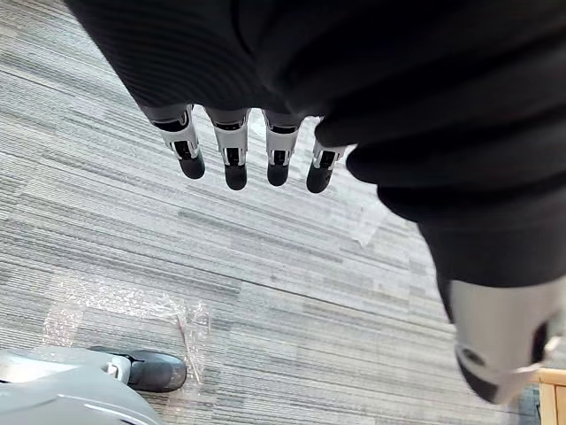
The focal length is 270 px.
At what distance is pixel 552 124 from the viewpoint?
59 mm

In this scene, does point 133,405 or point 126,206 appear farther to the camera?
point 126,206

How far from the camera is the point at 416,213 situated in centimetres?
7.7

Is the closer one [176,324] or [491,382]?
[491,382]

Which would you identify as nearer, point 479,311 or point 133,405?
point 479,311

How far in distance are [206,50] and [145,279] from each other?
23.17 inches

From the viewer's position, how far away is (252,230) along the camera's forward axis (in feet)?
2.200

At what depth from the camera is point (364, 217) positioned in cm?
82.2

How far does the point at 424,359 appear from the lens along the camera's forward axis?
75.9 centimetres

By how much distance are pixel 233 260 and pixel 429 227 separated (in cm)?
58.8

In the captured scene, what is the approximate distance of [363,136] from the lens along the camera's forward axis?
6.5 cm

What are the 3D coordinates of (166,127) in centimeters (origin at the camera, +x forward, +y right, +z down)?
(13.5, -6.3, -4.7)

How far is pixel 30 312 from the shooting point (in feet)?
1.554

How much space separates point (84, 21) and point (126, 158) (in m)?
0.641

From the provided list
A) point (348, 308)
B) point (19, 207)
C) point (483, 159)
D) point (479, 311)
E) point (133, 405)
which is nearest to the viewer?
point (483, 159)

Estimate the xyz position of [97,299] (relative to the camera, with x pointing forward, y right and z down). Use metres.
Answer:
(0.516, -0.372, 0.154)

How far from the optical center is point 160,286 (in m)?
0.561

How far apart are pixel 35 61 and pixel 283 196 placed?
2.134ft

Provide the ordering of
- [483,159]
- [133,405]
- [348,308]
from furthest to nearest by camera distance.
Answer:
[348,308] > [133,405] > [483,159]

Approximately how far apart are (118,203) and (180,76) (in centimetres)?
60.7

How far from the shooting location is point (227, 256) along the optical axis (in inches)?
24.77

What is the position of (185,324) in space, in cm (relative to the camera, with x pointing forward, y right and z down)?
(55.7, -22.0, 21.8)

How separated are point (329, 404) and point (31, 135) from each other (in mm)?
881
